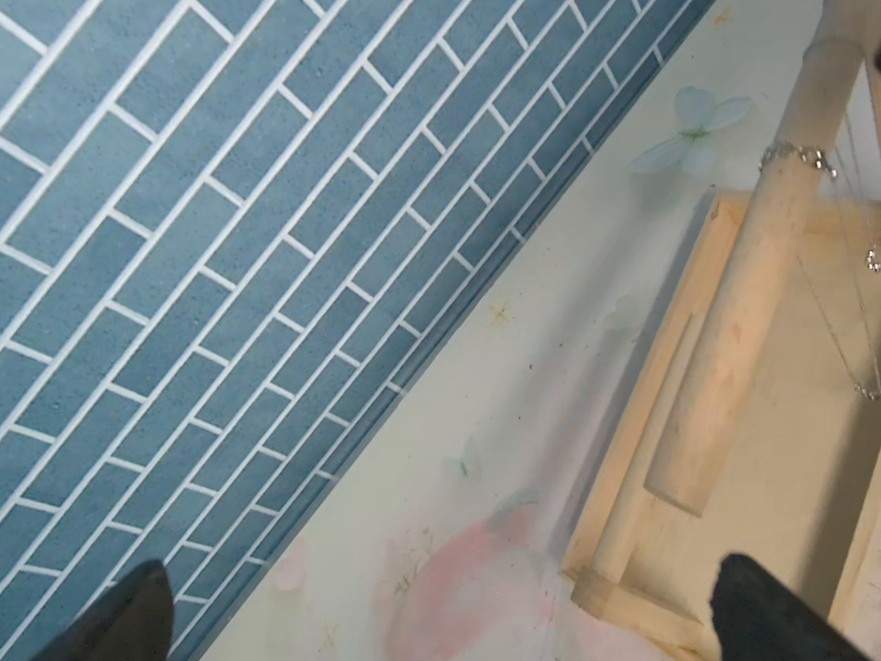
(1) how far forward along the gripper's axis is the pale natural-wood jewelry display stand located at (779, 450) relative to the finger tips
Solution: 205 millimeters
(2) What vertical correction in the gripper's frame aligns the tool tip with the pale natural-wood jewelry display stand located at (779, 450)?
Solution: Down by 184 millimeters
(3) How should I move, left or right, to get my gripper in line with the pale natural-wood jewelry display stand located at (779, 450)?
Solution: Right
